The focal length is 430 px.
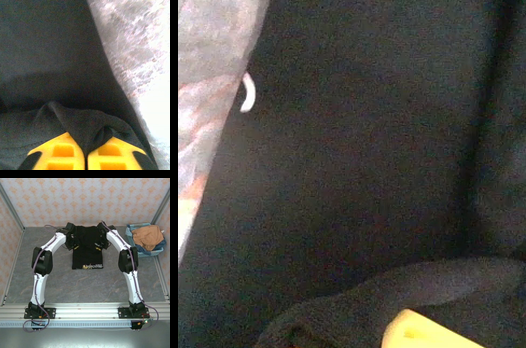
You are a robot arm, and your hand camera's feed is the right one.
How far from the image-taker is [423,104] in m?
0.142

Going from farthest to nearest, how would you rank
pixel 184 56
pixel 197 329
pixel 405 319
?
pixel 197 329 > pixel 184 56 > pixel 405 319

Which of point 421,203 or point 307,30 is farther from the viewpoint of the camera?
point 421,203

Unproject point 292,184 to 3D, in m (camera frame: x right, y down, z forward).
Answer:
(-0.019, 0.003, 0.135)

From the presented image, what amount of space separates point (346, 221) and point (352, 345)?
7.1 centimetres

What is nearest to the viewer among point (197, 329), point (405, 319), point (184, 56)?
point (405, 319)

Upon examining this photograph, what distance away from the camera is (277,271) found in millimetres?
141

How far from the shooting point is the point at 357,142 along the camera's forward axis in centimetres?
13.8

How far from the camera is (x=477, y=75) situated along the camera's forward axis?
146 millimetres

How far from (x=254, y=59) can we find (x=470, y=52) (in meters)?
0.072

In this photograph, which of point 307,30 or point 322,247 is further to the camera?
point 322,247

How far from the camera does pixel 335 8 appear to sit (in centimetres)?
12.4

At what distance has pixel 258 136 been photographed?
0.417ft

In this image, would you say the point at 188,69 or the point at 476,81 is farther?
the point at 476,81

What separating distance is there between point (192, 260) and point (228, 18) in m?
0.072

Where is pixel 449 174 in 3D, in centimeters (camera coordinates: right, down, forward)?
(3.5, 0.0, 15.3)

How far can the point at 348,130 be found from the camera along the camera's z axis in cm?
13.6

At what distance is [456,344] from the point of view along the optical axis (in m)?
0.076

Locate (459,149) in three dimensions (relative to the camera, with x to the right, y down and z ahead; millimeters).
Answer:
(39, -9, 152)

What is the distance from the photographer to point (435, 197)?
154 millimetres

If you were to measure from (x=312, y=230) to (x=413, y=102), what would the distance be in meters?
0.054

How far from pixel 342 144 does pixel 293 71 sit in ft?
0.089
